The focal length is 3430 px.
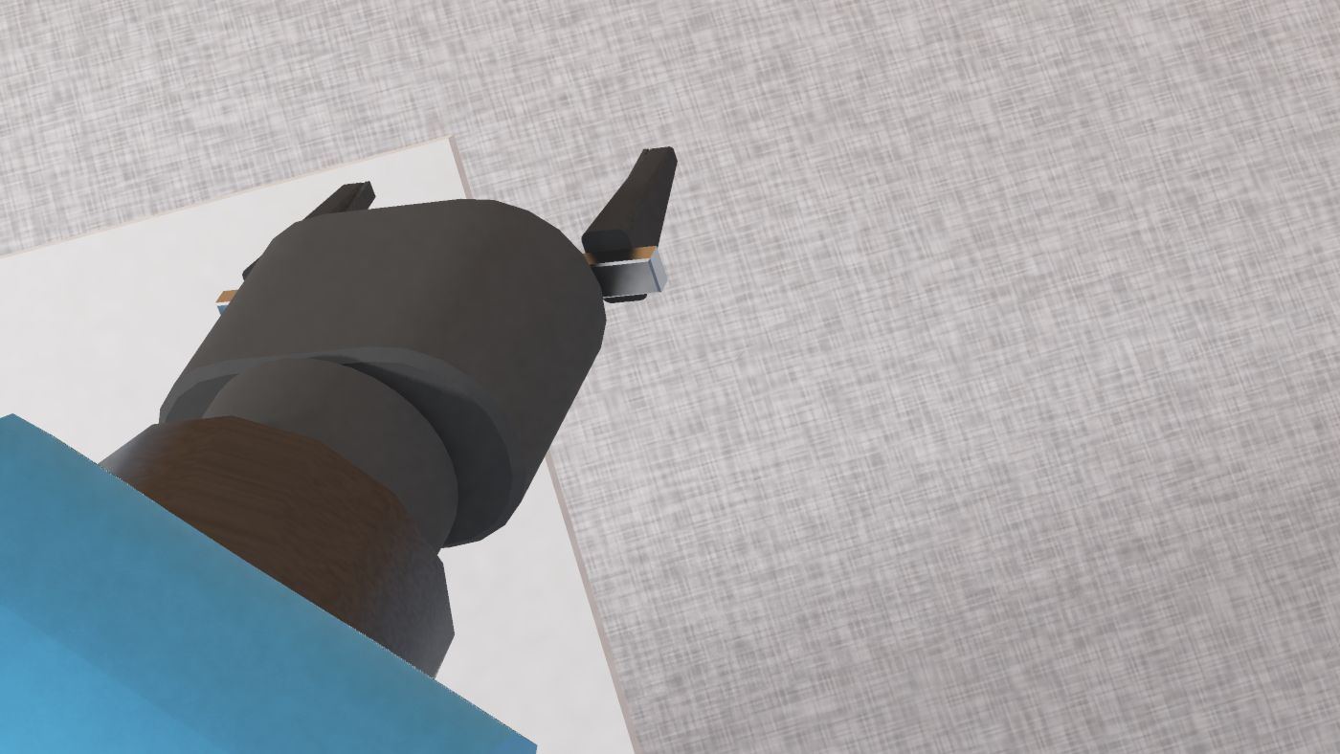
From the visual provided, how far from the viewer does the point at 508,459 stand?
0.699 metres

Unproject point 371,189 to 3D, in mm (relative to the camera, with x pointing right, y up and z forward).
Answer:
(-71, 44, 814)

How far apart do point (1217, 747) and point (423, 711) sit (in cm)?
108.3

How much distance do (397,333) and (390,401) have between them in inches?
0.62

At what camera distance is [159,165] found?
1756 millimetres

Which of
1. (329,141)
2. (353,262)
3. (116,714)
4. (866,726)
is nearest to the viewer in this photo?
(116,714)

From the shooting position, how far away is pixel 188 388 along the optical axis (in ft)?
2.337

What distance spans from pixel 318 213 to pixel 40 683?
237 mm

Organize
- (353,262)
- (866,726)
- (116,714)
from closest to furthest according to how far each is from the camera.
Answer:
(116,714) < (353,262) < (866,726)

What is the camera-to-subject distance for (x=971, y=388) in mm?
1704

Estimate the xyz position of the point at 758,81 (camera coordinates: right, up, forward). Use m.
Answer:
(0.046, 0.152, 1.771)

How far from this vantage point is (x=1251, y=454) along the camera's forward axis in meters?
1.689

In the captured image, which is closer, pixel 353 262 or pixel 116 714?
pixel 116 714

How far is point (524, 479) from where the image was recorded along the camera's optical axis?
2.308ft

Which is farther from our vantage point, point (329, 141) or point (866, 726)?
point (329, 141)

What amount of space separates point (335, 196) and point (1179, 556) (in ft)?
3.050

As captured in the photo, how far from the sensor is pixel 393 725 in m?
0.591

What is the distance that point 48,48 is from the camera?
5.849 ft

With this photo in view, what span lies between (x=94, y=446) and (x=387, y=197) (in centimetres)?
10.7

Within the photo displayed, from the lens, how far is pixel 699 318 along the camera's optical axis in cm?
172.1

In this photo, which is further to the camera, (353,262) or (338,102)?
(338,102)

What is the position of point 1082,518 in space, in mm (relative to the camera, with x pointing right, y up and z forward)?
(201, -69, 1678)
